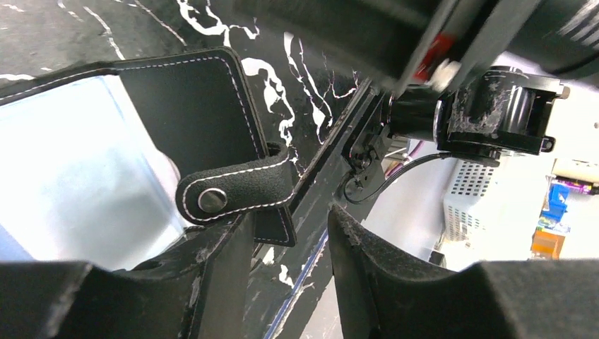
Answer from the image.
- Not the pixel distance, the real one: how far is the card holder near (191, 106) from the spot at (483, 171)? Tell me briefly.
- Looks like 63.7 centimetres.
- I want the one farther from the camera, the spot at (178, 63) or the spot at (483, 171). Tell me briefly.
- The spot at (483, 171) is the more distant one.
- How far from the camera would you say the card holder near (191, 106) is? Tell me briefly.
- Roughly 14.2 centimetres.
- Report the depth difference of the spot at (461, 168) with respect to the spot at (240, 241). Tell me briefly.
- Around 53.0 centimetres deeper.
- Guess how far the spot at (545, 121) is from the lens. Tell me briefly.
- About 25.7 centimetres.
- Check: the spot at (329, 111) nearer than 48 centimetres to camera?
- yep
- How far back from the lens is the spot at (220, 132)? Tell me briefly.
- Roughly 14.5 centimetres from the viewpoint.
